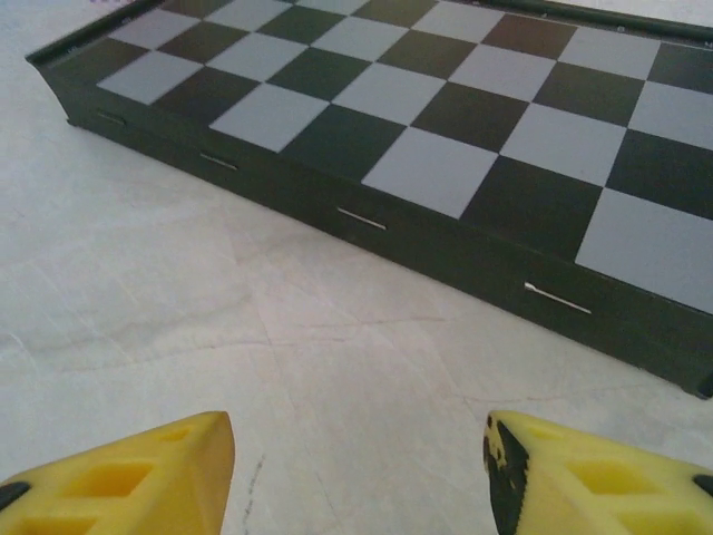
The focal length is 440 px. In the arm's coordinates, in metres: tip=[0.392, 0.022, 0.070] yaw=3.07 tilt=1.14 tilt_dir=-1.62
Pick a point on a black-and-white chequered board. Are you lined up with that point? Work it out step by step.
Black-and-white chequered board: pixel (468, 146)
Spot straight below the gripper: (365, 496)
Gap right in the image ≈ 0.045 m
Gap up in the image ≈ 0.118 m
Image right, in the arm's axes = (cos(yaw), sin(yaw)) = (cos(3.07), sin(3.07)) = (-0.997, 0.072)
Image up, in the arm's axes = (-sin(yaw), cos(yaw)) = (-0.072, -0.997)
Move = gap right × image right + gap up × image up = 0.045 × (-0.997, 0.072) + 0.118 × (-0.072, -0.997) = (-0.053, -0.114) m
New position = tip + move = (0.392, 0.022) + (-0.053, -0.114) = (0.339, -0.092) m
Distance to move = √((-0.053)² + (-0.114)²) = 0.126 m
Lined up (within 0.02 m)? 0.126 ≥ 0.02, so no
